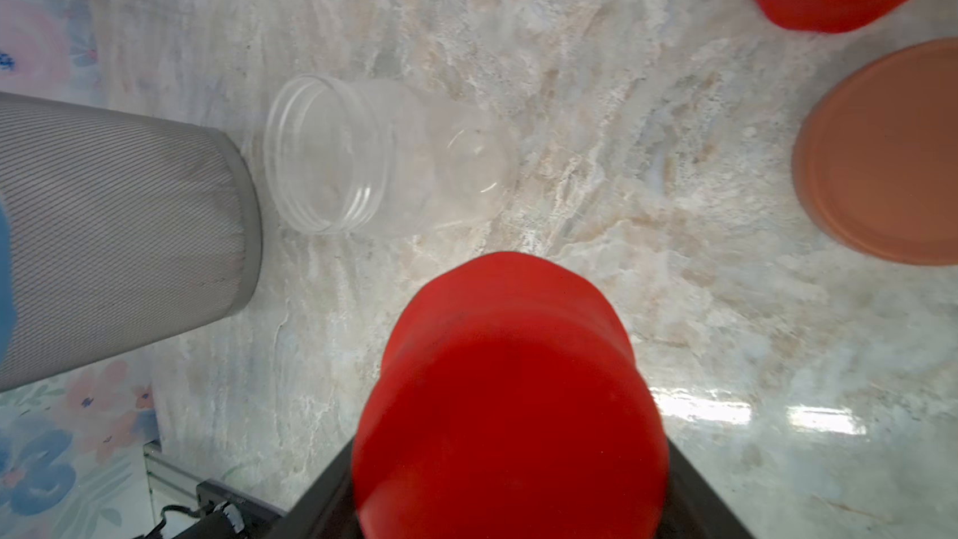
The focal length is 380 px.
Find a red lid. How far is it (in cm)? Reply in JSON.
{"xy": [508, 408], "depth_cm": 7.3}
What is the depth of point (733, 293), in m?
0.200
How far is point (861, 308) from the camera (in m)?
0.176
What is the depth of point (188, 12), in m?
0.447
